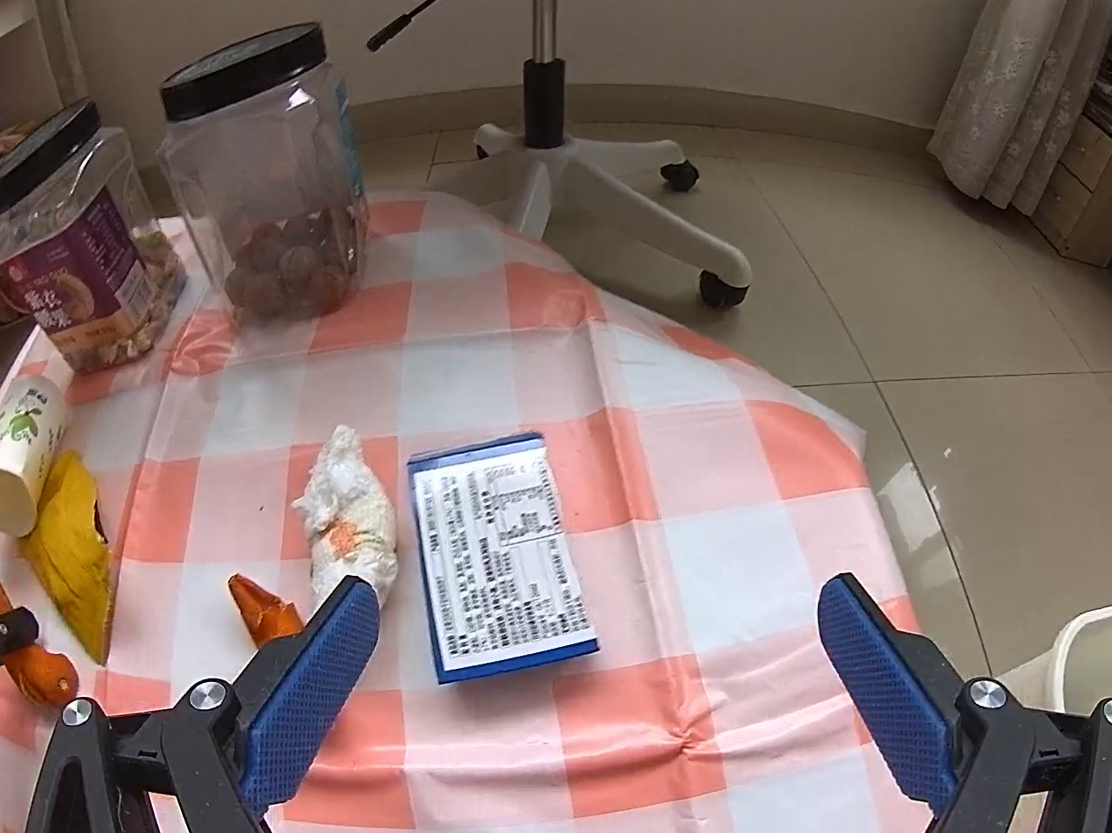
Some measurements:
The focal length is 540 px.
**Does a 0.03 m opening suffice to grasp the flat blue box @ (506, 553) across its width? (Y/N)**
N

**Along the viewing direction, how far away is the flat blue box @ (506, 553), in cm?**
The camera is 19.1 cm from the flat blue box @ (506, 553).

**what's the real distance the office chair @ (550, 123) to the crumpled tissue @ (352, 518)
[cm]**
I'd say 56.7 cm.

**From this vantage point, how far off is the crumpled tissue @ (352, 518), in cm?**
Looks like 18.6 cm.

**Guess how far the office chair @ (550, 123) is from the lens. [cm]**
About 57.9 cm.

